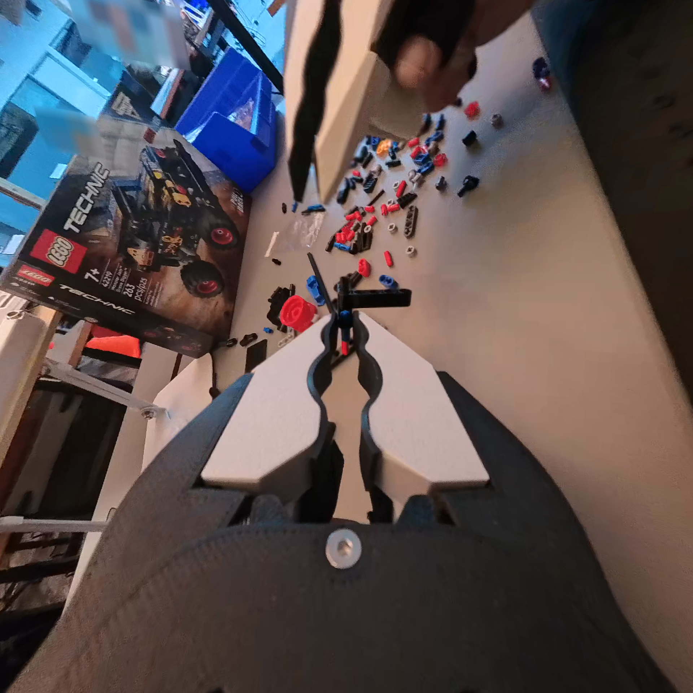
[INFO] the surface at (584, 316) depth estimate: 14.9 cm
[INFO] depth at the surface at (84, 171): 27.6 cm
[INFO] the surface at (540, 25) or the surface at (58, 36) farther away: the surface at (58, 36)
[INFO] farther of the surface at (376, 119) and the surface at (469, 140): the surface at (469, 140)
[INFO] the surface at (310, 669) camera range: 3.8 cm
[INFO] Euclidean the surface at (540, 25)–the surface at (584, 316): 23.9 cm
